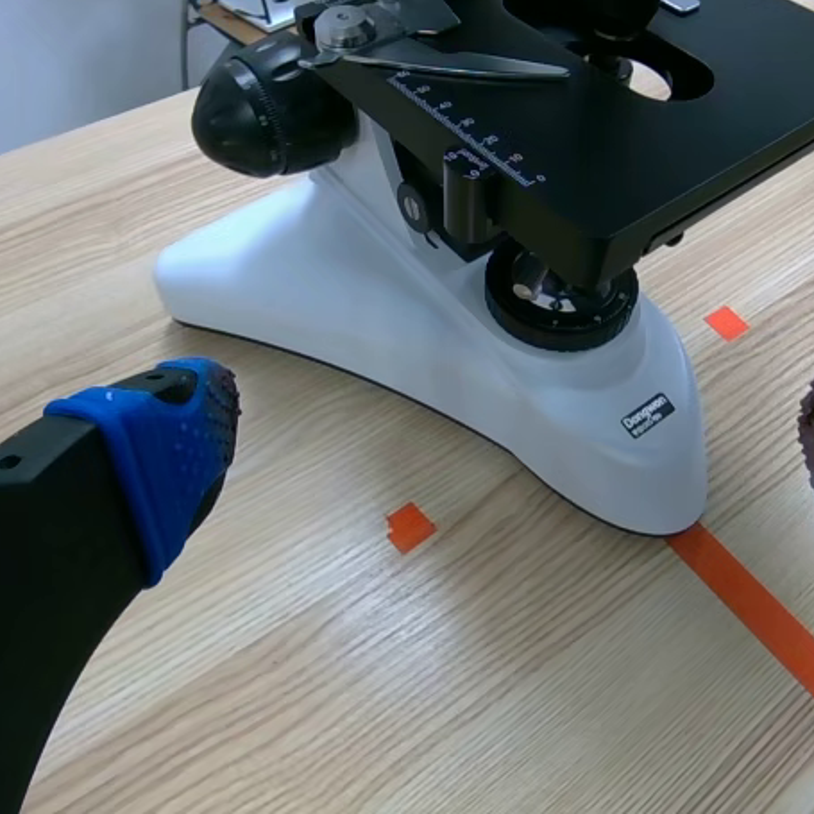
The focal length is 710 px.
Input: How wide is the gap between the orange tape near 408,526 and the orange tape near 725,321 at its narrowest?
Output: roughly 7.7 inches
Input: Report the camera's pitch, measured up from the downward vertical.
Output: roughly 35 deg
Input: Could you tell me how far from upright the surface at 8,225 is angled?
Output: roughly 90 deg
